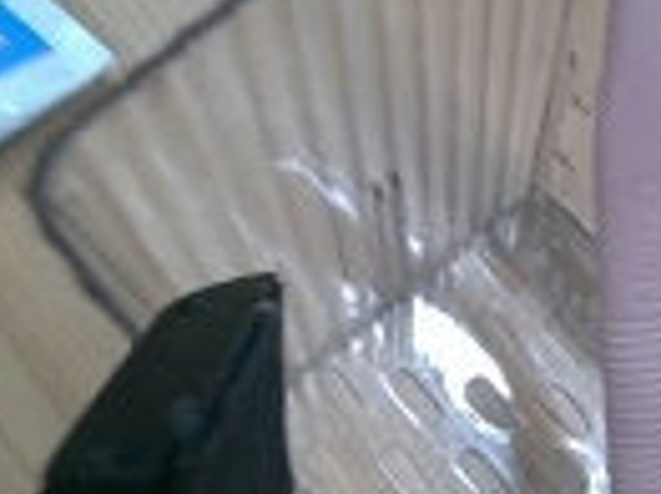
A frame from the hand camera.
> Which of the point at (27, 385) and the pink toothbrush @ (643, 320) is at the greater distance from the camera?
The point at (27, 385)
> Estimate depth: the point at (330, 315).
20.2 cm
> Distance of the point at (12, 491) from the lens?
20.9 cm
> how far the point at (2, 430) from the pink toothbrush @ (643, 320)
12.9 cm
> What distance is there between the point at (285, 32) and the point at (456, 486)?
10.8 cm
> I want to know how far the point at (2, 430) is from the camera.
21.4 cm
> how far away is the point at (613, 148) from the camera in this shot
13.1 cm
